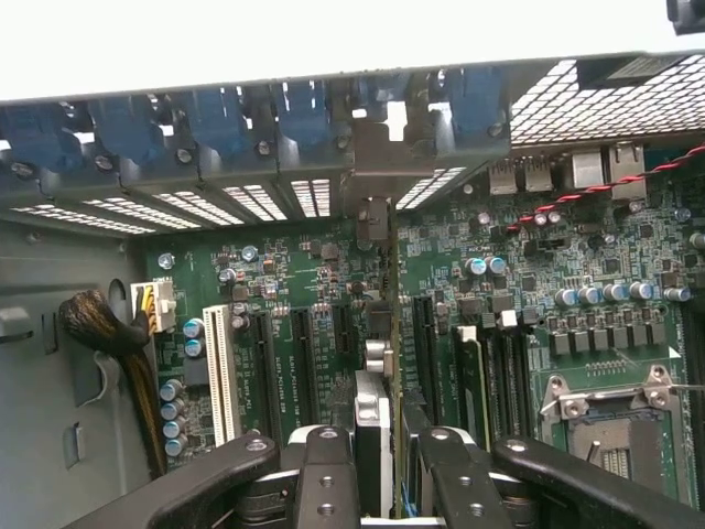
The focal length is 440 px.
Q1. Which is at less depth: the spot at x=35, y=190 or the spot at x=336, y=31?
A1. The spot at x=336, y=31 is closer to the camera.

Q2. Does the spot at x=546, y=111 lie farther from the camera than the spot at x=305, y=99?
A2. yes

Q3. The spot at x=225, y=122 and the spot at x=476, y=203: which is further from the camera?
A3. The farther one is the spot at x=476, y=203.

Q4. In this picture, how far from the camera is the spot at x=594, y=81 in cm?
A4. About 9.6 centimetres.

